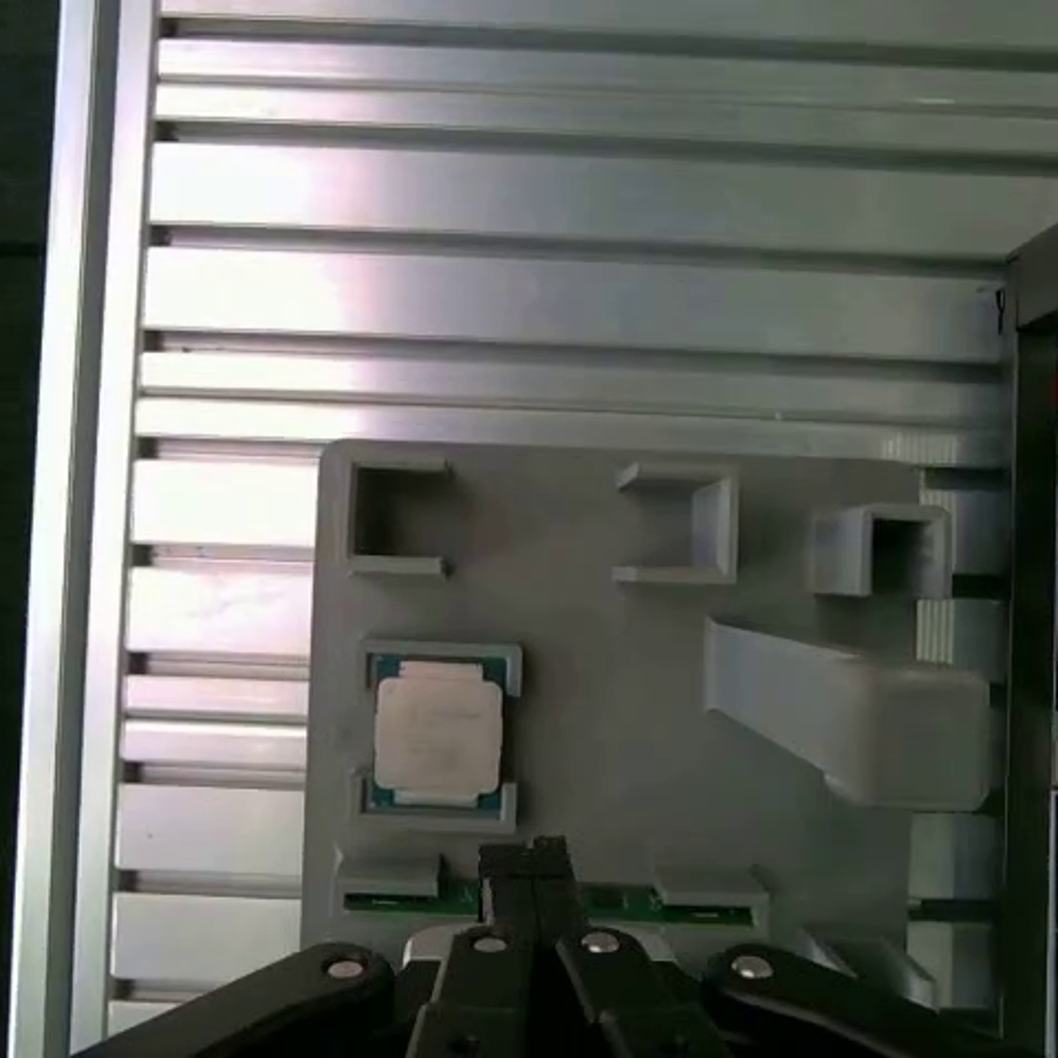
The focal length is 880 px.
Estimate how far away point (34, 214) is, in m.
1.199
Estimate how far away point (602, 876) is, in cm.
31.3
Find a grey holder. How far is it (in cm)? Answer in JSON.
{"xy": [898, 732], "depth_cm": 17.5}
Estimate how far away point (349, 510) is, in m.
0.278
